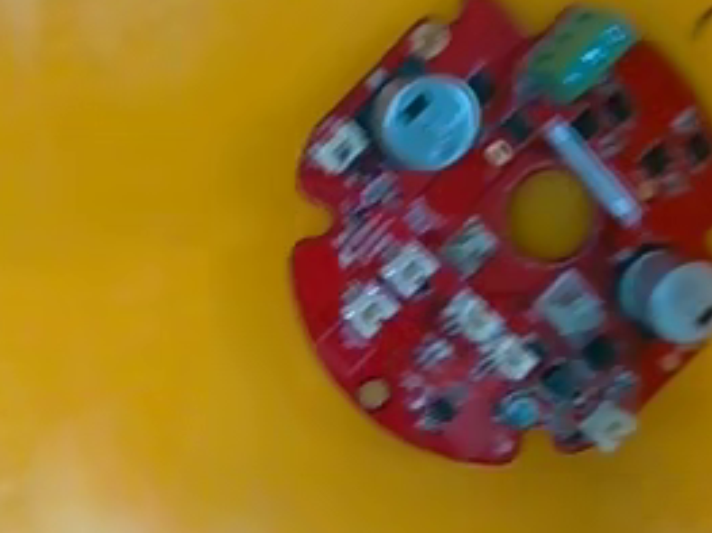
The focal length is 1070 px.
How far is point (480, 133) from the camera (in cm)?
20.4
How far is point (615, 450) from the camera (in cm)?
24.1
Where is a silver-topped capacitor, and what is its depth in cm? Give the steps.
Position in the image: (664, 293)
Opposite edges: (663, 337), (684, 262)
Apparent size = √((684 - 663)² + (337 - 262)²) = 78 px
True size ≈ 1.5 cm
Depth = focal length × true size / apparent size = 1070 × 1.5 / 78 = 20.6 cm
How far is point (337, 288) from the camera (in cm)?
20.7
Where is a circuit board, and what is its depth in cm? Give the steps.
Position in the image: (420, 293)
Opposite edges: (353, 399), (678, 73)
Apparent size = √((678 - 353)² + (399 - 73)²) = 460 px
True size ≈ 9.0 cm
Depth = focal length × true size / apparent size = 1070 × 9.0 / 460 = 20.9 cm
